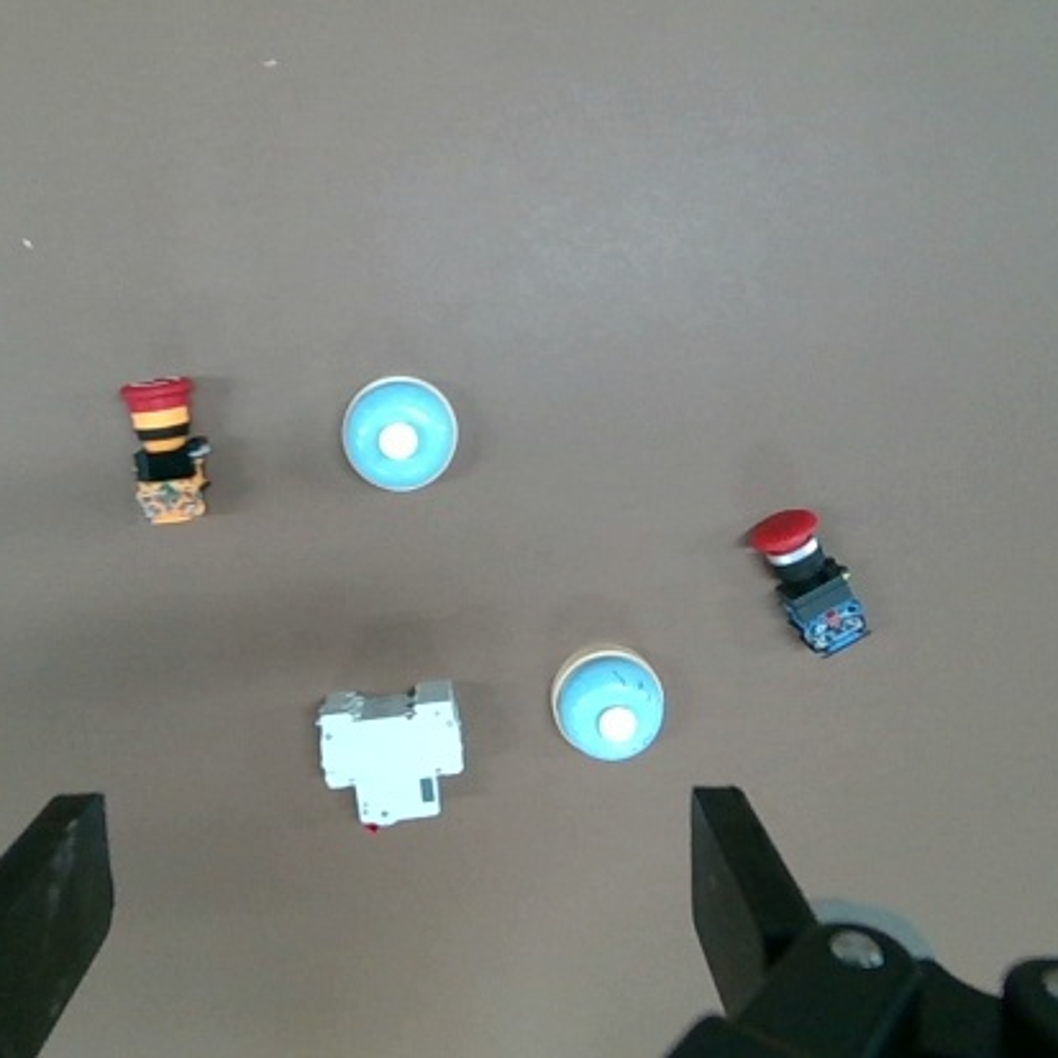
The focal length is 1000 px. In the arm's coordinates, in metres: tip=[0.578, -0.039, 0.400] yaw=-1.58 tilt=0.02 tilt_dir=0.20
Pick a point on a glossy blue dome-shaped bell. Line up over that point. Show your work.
Glossy blue dome-shaped bell: at (398, 418)
Where the gripper would land: (441, 482)
Gap right in the picture: about -0.021 m
Gap up in the picture: about 0.040 m
Picture right, in the arm's axes = (cos(yaw), sin(yaw)) = (cos(-1.58), sin(-1.58)) = (-0.009, -1.000)
Picture up, in the arm's axes = (-sin(yaw), cos(yaw)) = (1.000, -0.009)
Move = gap right * picture right + gap up * picture up = -0.021 * (-0.009, -1.000) + 0.040 * (1.000, -0.009) = (0.040, 0.021) m
New position = tip + move = (0.578, -0.039) + (0.040, 0.021) = (0.618, -0.018) m
Distance to move = sqrt(0.040^2 + 0.021^2) = 0.045 m
Lined up before the move (within 0.02 m)? 0.045 >= 0.02, so no
